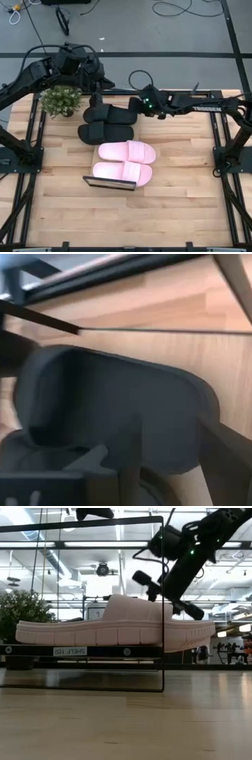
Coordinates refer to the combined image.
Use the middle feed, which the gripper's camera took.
Which way, and how far, should the hand shift sideways to be centered on the black slide seen at (117, 401)? Answer: 1.6 inches to the left.
Distance from the jaw tips to the black slide seen at (117, 401) along the approach axis? Answer: 3.2 inches.
